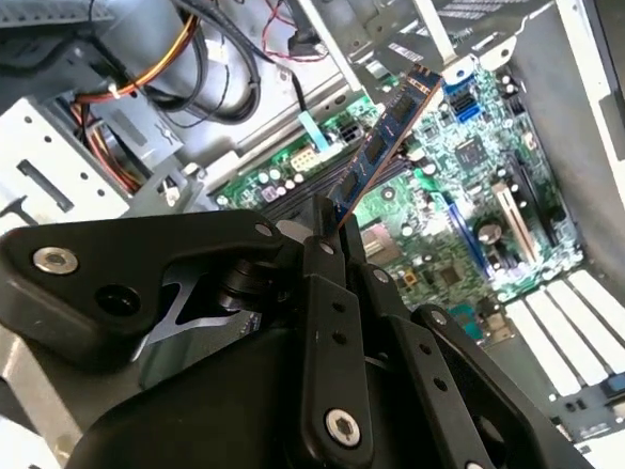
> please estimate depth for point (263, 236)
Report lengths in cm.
I'd estimate 11.0 cm.
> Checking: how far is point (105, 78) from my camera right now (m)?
Depth: 0.270 m.
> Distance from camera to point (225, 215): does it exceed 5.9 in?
Nope.
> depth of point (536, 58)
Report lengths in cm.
About 25.6 cm.
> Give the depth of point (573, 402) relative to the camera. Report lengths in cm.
It's about 30.1 cm away.
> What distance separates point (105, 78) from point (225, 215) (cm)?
Roughly 21.9 cm.
